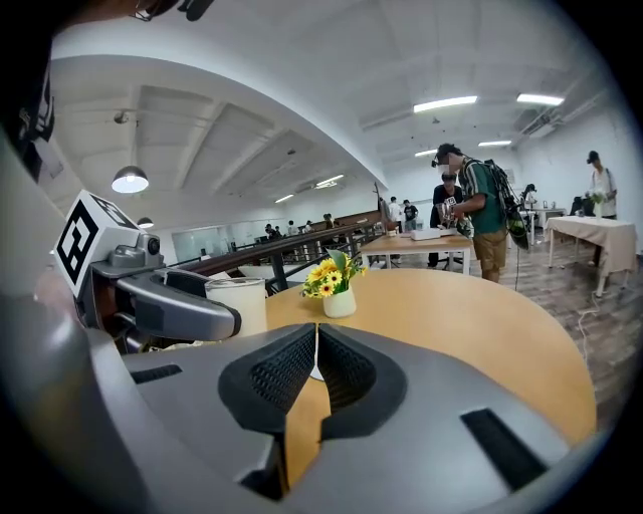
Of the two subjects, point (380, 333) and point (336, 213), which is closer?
point (380, 333)

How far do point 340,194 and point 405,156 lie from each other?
292.9 centimetres

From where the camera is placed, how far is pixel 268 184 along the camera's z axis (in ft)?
18.88

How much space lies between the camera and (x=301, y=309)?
0.53m

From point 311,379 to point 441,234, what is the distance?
5.334 ft

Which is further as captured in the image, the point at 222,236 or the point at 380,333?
the point at 222,236

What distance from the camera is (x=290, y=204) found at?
636.4 centimetres

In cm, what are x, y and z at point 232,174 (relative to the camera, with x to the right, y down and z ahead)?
(-290.1, -259.9, 428.8)

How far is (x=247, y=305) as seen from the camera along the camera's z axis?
0.12m

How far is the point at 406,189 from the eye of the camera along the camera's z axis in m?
5.20

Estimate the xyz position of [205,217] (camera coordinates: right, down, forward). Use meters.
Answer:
(-4.735, -1.465, 5.313)

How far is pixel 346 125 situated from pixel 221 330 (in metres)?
3.22

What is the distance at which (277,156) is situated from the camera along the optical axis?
4.01 m

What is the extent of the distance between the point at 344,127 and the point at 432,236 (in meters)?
2.25

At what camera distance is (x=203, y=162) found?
335.5cm

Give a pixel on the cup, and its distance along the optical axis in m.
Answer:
(238, 304), 0.115 m

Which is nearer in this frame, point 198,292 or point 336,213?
point 198,292

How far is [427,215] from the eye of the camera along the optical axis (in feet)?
16.43
